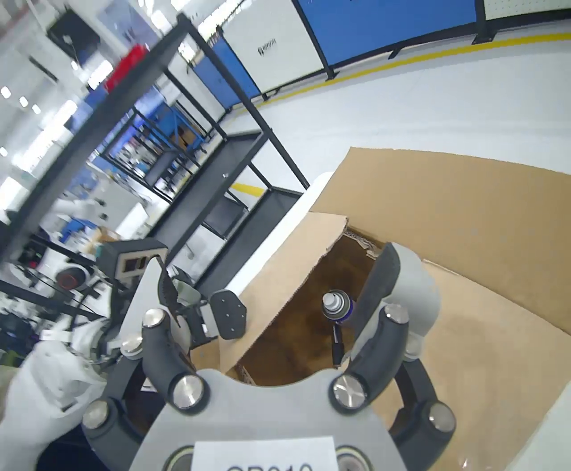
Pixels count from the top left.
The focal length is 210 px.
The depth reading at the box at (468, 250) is 18.4 centimetres.
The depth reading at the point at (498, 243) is 17.2 centimetres.
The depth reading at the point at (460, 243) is 19.1 centimetres.
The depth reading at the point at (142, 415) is 6.8 centimetres.
